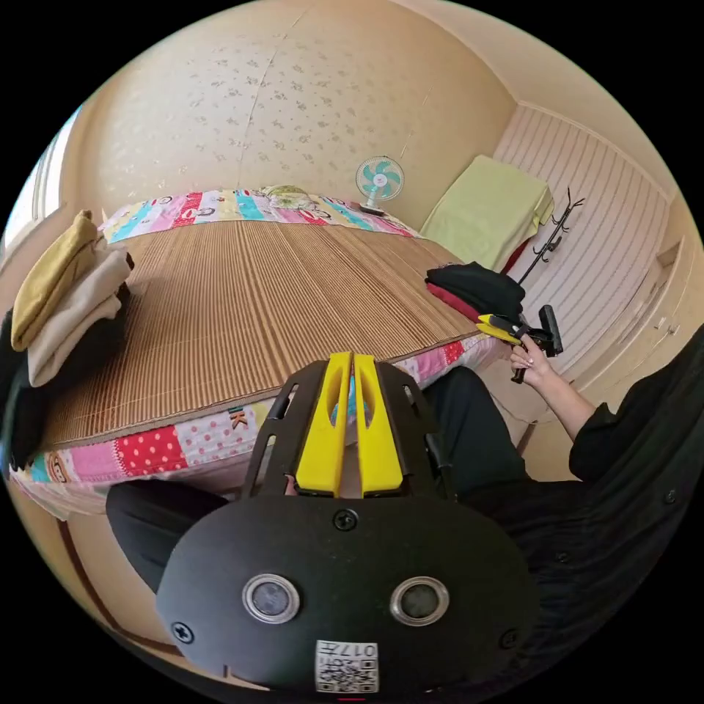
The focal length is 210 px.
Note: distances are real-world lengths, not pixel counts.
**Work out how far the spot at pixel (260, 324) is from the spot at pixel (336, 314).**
about 165 millimeters

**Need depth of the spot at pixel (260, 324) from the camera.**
about 368 millimeters

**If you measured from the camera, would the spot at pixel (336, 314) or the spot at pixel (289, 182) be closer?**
the spot at pixel (336, 314)

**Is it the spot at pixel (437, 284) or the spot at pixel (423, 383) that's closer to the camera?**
the spot at pixel (423, 383)

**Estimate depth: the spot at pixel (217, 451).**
about 234 millimeters

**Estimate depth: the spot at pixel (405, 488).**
about 61 millimeters

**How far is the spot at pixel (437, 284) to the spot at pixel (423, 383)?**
about 484 millimeters

